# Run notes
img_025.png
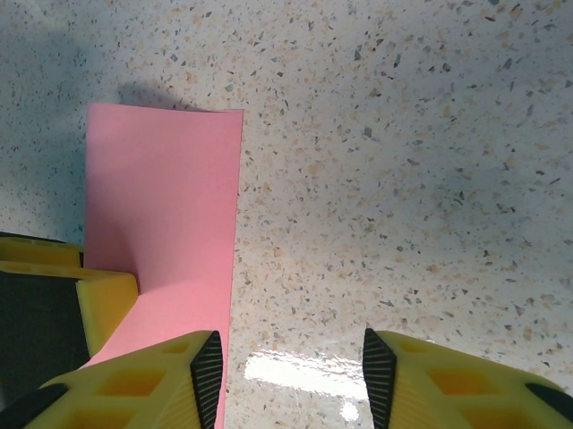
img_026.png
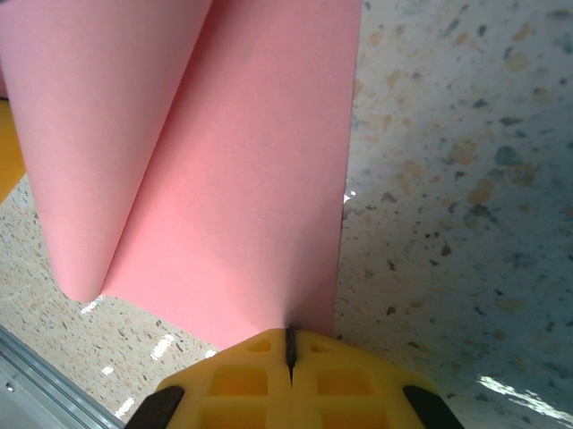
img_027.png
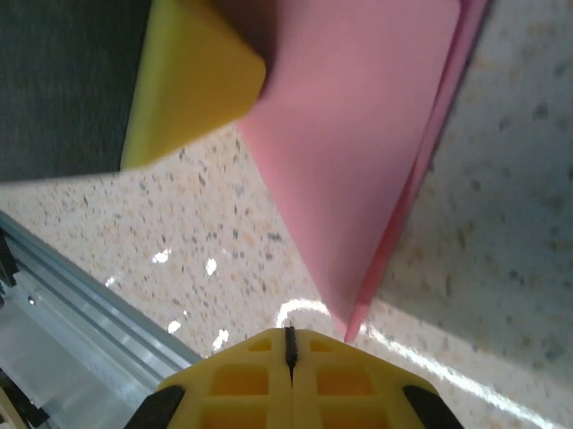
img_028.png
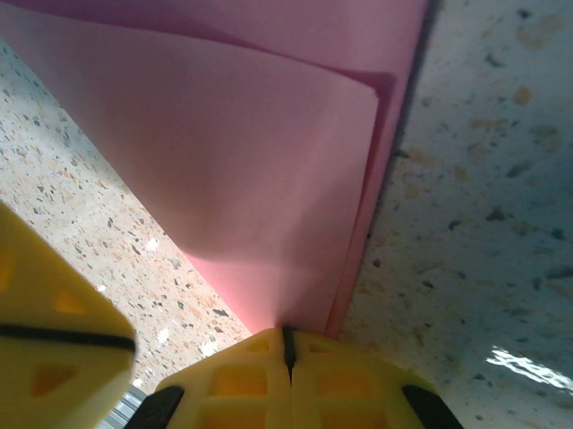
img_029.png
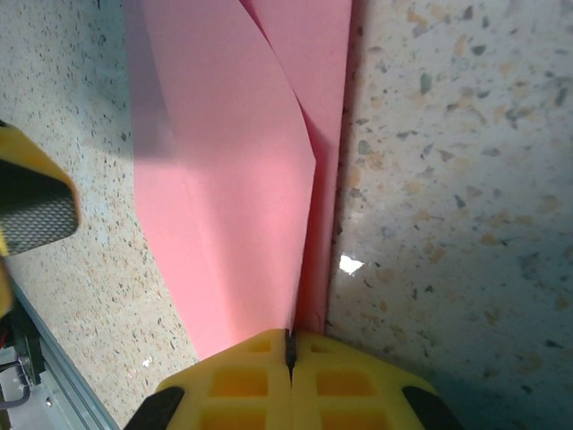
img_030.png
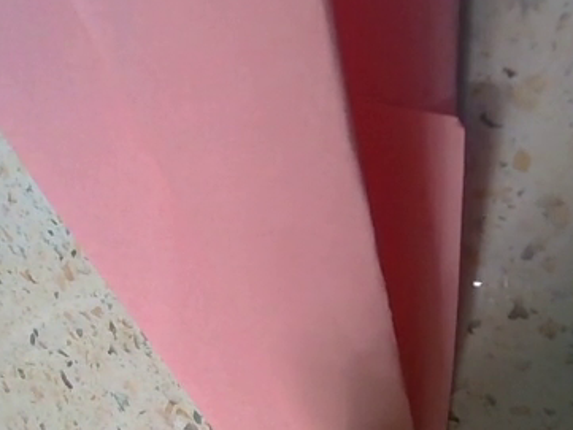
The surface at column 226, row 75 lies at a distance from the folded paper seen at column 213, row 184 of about 1.5 cm.
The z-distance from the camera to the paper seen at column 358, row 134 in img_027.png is 8.5 cm.
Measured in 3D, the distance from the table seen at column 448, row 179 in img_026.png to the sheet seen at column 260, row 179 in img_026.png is 3.6 cm.
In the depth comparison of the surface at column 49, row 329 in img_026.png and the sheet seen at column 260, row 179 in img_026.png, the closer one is the sheet seen at column 260, row 179 in img_026.png.
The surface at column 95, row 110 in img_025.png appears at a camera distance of 18.6 cm.
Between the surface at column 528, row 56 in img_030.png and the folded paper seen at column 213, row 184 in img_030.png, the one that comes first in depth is the surface at column 528, row 56 in img_030.png.
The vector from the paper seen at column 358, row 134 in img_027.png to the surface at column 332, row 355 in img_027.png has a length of 5.2 cm.
